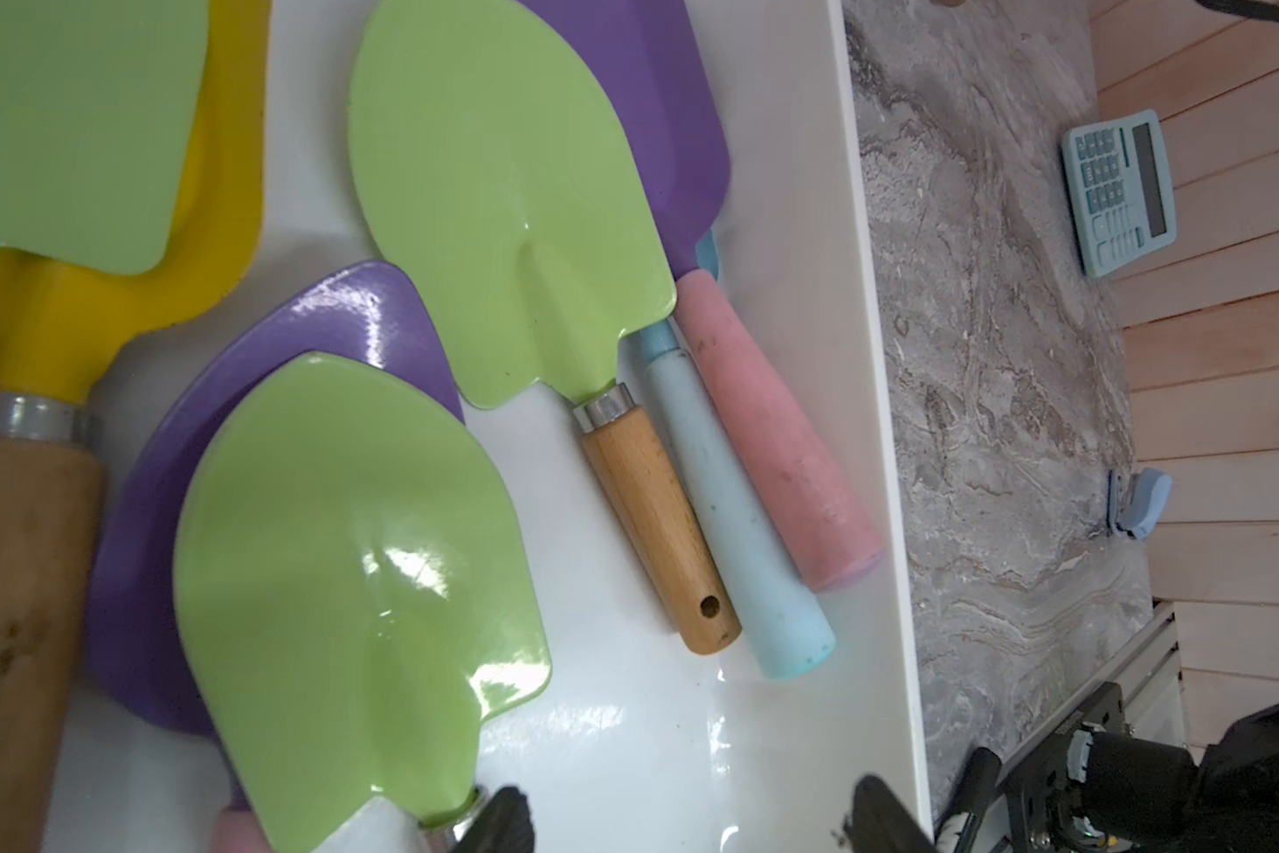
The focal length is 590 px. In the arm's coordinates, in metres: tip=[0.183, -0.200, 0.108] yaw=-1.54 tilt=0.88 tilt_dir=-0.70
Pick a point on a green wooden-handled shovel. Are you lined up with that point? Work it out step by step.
Green wooden-handled shovel: at (349, 592)
Going straight down, the gripper lands at: (509, 715)
Gap right in the image ~ -0.039 m
Gap up in the image ~ 0.030 m
Image right, in the arm's axes = (cos(yaw), sin(yaw)) = (cos(-1.54), sin(-1.54)) = (0.031, -1.000)
Image up, in the arm's axes = (-sin(yaw), cos(yaw)) = (1.000, 0.031)
Move = gap right * image right + gap up * image up = -0.039 * (0.031, -1.000) + 0.030 * (1.000, 0.031) = (0.029, 0.040) m
Goal = tip + move = (0.183, -0.200) + (0.029, 0.040) = (0.212, -0.160) m
Distance to move = sqrt(0.029**2 + 0.040**2) = 0.049 m
Lined up (within 0.02 m)? 0.049 >= 0.02, so no
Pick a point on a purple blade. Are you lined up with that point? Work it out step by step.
Purple blade: at (140, 575)
Going straight down, the gripper lands at: (509, 715)
Gap right in the image ~ -0.074 m
Gap up in the image ~ 0.034 m
Image right, in the arm's axes = (cos(yaw), sin(yaw)) = (cos(-1.54), sin(-1.54)) = (0.031, -1.000)
Image up, in the arm's axes = (-sin(yaw), cos(yaw)) = (1.000, 0.031)
Move = gap right * image right + gap up * image up = -0.074 * (0.031, -1.000) + 0.034 * (1.000, 0.031) = (0.032, 0.075) m
Goal = tip + move = (0.183, -0.200) + (0.032, 0.075) = (0.215, -0.125) m
Distance to move = sqrt(0.032**2 + 0.075**2) = 0.082 m
Lined up (within 0.02 m)? 0.082 >= 0.02, so no
